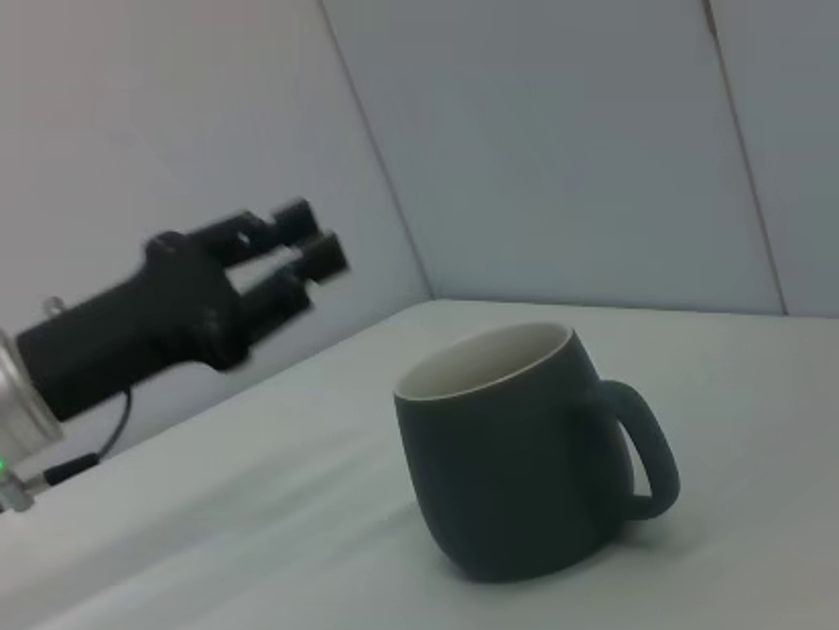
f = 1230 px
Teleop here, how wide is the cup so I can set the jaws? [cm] It measures about 11.0 centimetres.
